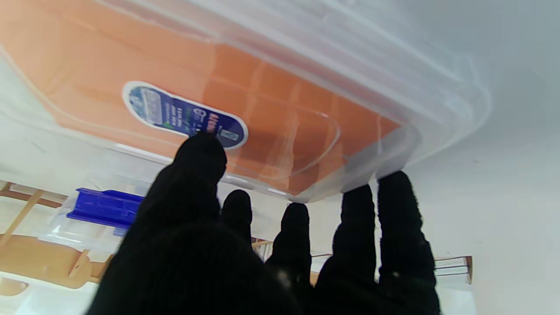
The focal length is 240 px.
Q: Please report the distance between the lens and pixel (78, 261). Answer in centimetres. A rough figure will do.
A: 43cm
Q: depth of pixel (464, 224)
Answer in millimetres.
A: 194mm
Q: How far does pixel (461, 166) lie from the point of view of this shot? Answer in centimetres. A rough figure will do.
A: 13cm
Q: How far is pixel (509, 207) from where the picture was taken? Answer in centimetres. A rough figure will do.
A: 16cm
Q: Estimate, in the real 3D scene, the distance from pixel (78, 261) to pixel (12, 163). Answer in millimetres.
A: 273mm
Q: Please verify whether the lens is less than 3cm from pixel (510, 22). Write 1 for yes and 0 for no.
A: 0
